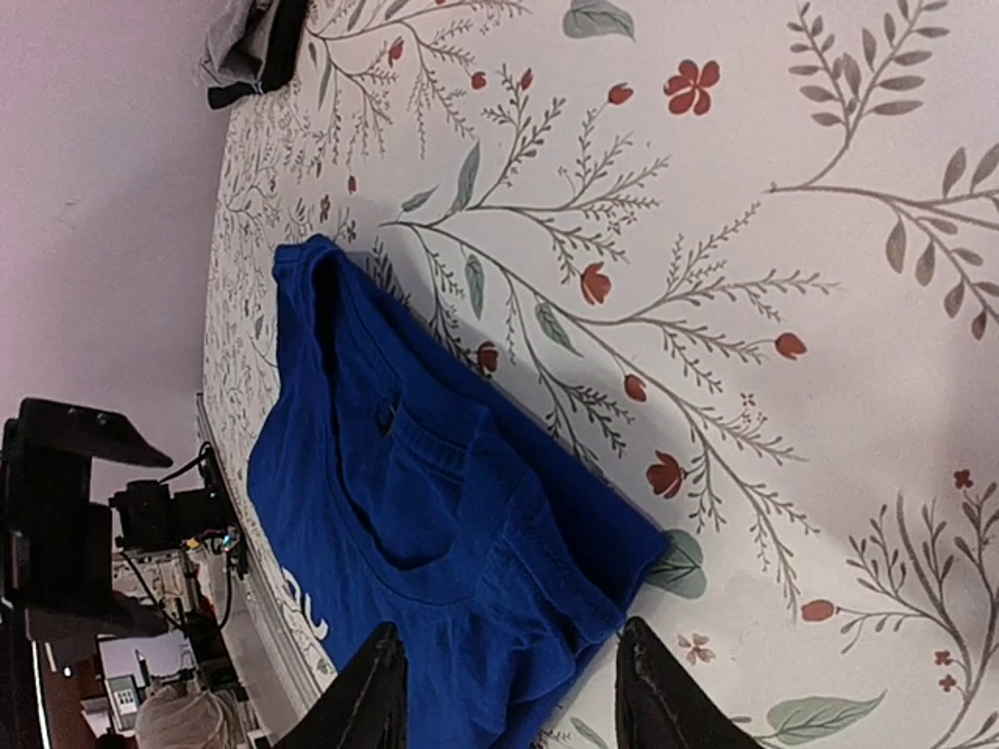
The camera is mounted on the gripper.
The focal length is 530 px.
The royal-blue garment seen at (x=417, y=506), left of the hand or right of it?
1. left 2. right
1

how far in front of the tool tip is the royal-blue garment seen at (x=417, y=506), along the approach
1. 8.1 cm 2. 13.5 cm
1

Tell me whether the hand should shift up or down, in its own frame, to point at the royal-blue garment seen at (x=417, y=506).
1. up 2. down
2

